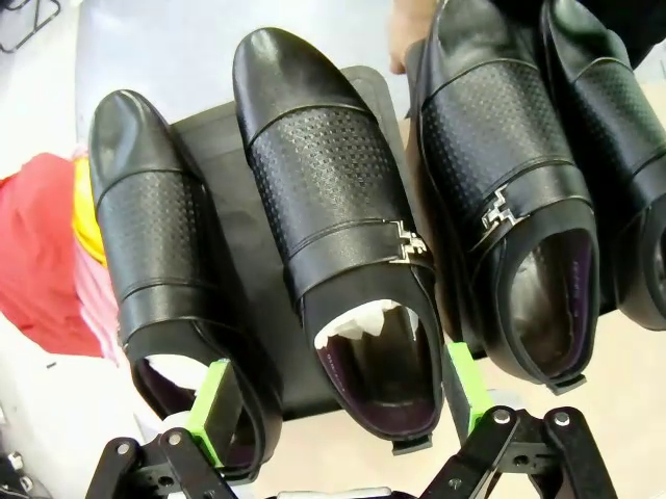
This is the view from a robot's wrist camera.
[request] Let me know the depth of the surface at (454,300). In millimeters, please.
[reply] I'd estimate 281 millimeters.
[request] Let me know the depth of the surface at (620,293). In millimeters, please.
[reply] I'd estimate 250 millimeters.
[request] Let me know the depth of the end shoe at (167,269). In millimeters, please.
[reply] I'd estimate 197 millimeters.
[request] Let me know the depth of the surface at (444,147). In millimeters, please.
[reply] I'd estimate 220 millimeters.
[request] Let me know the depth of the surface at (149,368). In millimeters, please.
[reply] I'd estimate 217 millimeters.
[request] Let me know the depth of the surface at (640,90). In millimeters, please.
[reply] I'd estimate 189 millimeters.
